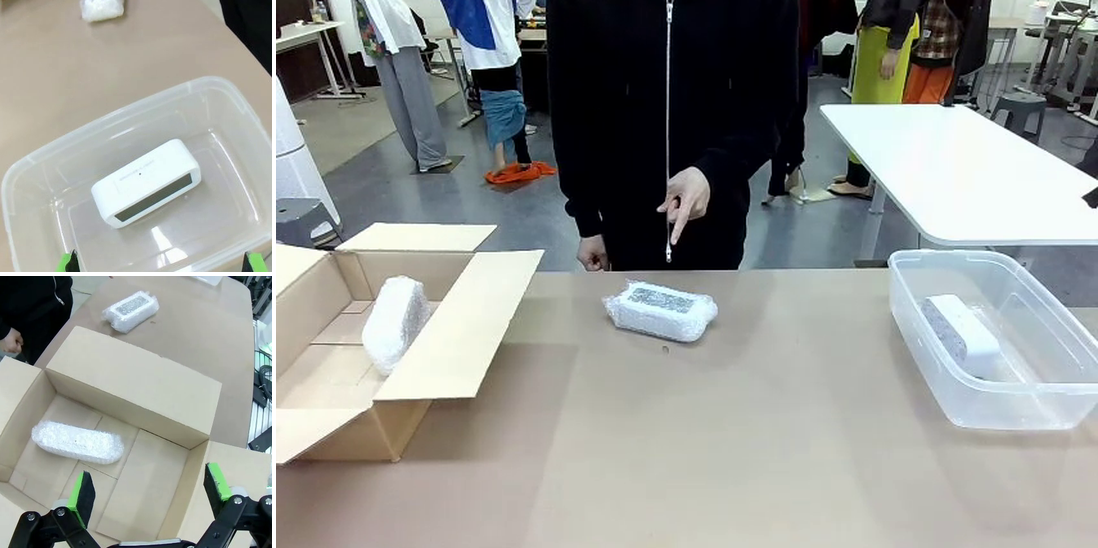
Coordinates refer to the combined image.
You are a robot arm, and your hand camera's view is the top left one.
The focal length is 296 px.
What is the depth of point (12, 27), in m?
0.662
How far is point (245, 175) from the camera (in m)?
0.396
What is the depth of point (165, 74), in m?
0.492
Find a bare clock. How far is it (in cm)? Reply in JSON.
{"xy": [146, 182], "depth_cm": 35.1}
